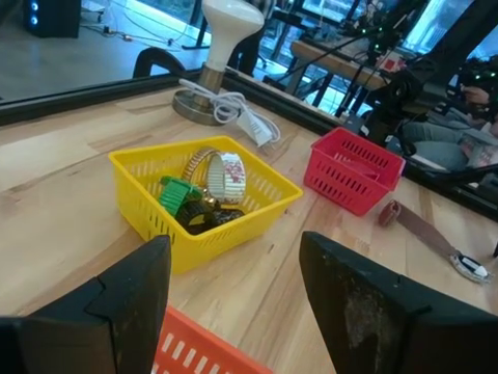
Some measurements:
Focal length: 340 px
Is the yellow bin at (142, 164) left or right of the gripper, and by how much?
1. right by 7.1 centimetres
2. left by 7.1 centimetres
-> 2.
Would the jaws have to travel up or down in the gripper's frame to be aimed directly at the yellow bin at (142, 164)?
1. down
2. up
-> 1.
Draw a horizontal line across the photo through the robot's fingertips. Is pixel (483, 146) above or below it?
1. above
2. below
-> 1.
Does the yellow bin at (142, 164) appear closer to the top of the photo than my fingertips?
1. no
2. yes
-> 2.
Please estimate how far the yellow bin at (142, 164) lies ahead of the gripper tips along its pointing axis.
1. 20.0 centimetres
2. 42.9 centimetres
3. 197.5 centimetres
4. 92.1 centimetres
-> 1.
